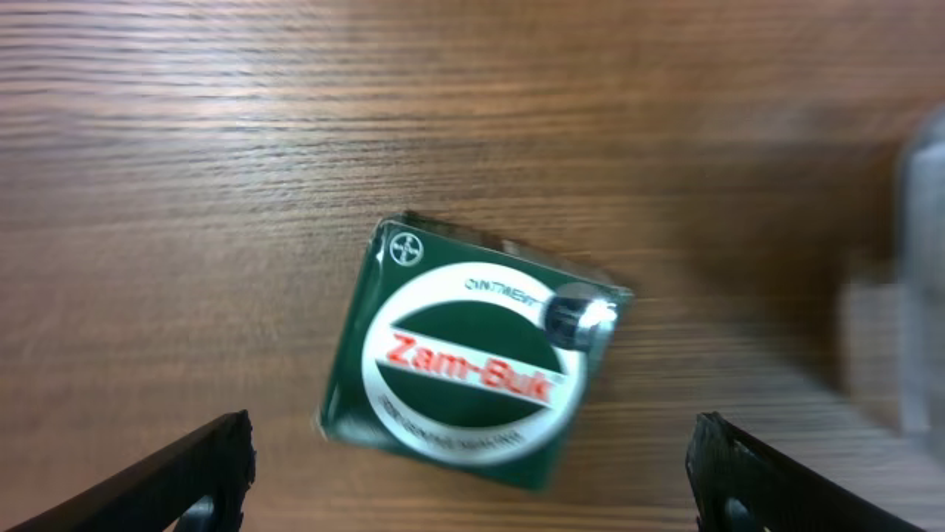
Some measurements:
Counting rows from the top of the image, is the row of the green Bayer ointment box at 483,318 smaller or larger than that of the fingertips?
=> smaller
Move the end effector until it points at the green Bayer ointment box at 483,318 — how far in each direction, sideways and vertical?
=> 0.3 cm to the right / 0.9 cm up
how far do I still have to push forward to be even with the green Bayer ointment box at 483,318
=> 3.0 cm
